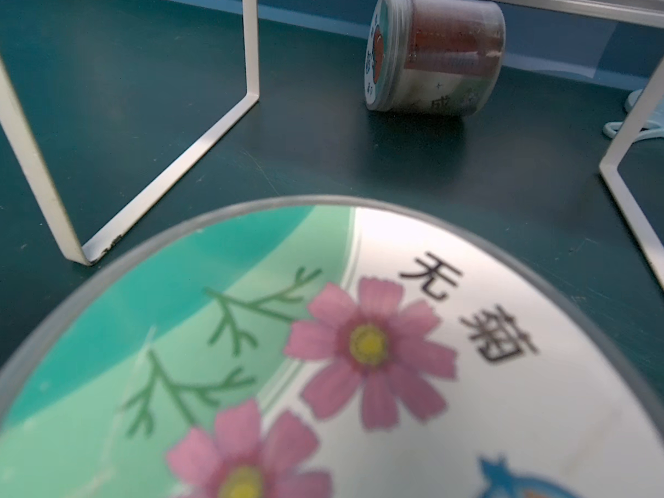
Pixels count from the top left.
less depth (pixel column 34, row 248 vs pixel column 290, row 23):
pixel column 34, row 248
pixel column 379, row 49 observed depth:
12.0 inches
pixel column 554, row 3 compared to pixel column 438, row 92, nearer:
pixel column 438, row 92
pixel column 324, row 153 camera depth:
10.9 inches
pixel column 554, row 3 ↔ pixel column 438, row 92 distance:
8.2 inches
